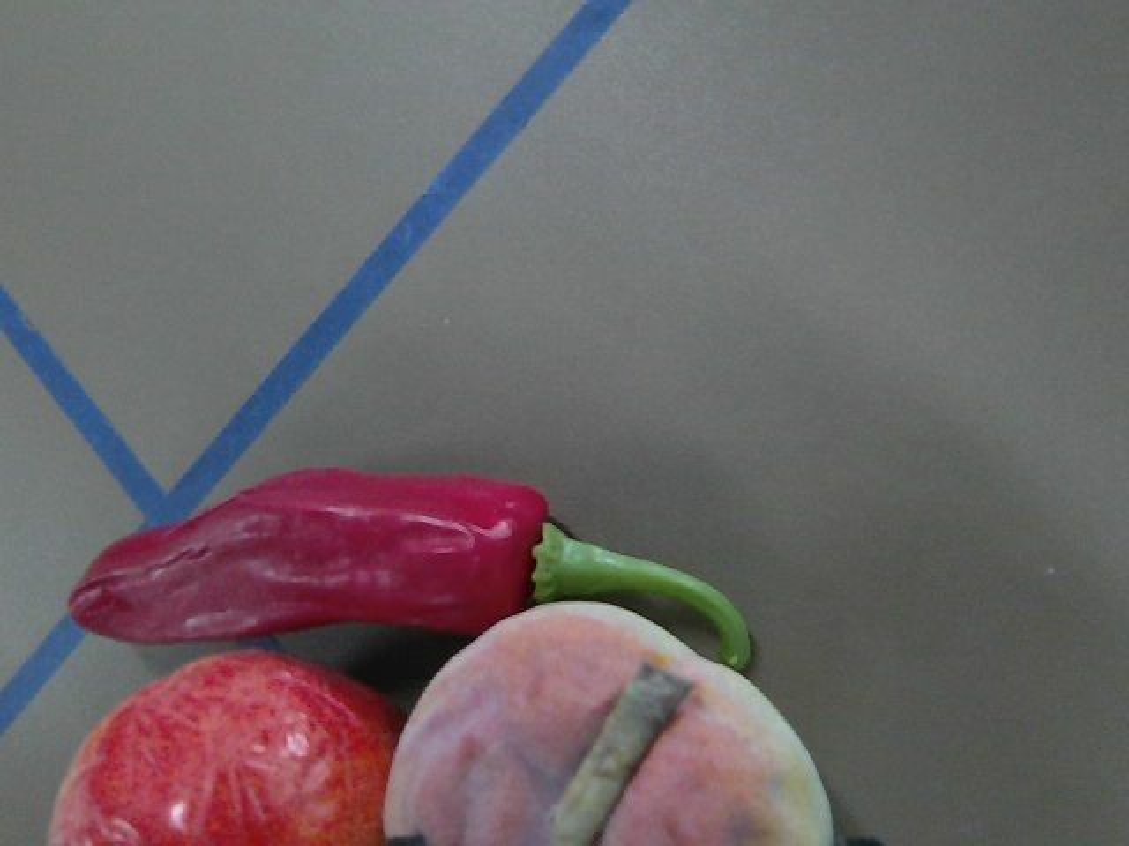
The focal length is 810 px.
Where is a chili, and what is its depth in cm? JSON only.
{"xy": [311, 547], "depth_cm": 18.0}
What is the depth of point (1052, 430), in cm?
17.3
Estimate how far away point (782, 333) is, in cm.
19.1
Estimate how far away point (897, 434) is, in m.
0.182
